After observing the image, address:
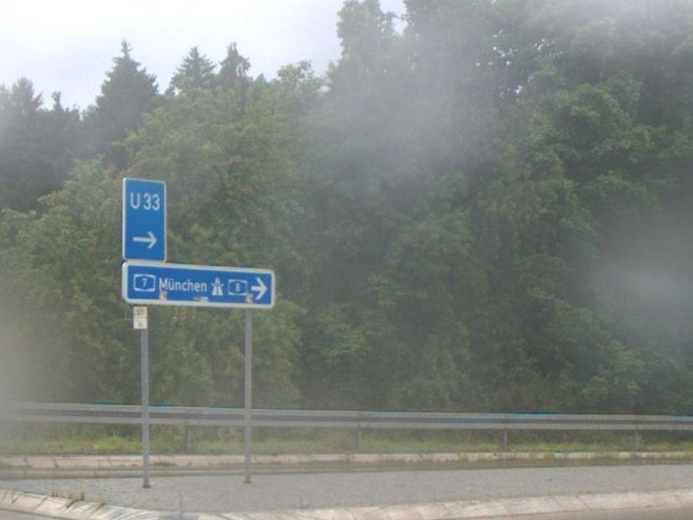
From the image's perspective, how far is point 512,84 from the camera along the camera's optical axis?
41340 mm

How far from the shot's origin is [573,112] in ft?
127

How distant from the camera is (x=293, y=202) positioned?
18.3 meters

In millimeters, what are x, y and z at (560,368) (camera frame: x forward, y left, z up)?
(38965, -5466, -2643)

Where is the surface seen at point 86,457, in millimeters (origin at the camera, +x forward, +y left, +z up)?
(17347, 3014, -2168)

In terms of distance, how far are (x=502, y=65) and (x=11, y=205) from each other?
25977 millimetres

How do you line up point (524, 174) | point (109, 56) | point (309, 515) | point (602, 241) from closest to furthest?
point (309, 515) → point (109, 56) → point (524, 174) → point (602, 241)

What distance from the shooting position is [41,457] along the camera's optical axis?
17.3 metres

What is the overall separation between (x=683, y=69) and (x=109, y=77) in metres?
26.4

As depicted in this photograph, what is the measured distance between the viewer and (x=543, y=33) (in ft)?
132

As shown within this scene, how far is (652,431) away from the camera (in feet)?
128

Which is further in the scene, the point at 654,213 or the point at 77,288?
the point at 654,213

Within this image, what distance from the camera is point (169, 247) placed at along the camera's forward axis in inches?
704

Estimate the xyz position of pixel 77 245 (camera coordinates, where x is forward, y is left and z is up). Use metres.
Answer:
(17.56, 3.13, 0.16)

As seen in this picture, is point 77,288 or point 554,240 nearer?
point 77,288

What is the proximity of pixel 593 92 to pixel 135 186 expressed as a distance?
916 inches

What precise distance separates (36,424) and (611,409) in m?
22.8

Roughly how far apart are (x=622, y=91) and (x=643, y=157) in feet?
5.74

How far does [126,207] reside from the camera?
17.3 meters

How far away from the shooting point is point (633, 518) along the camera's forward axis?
1800 cm

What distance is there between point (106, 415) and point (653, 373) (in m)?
22.4

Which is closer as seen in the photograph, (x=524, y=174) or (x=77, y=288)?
(x=77, y=288)

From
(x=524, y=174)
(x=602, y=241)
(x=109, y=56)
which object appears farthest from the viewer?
(x=602, y=241)
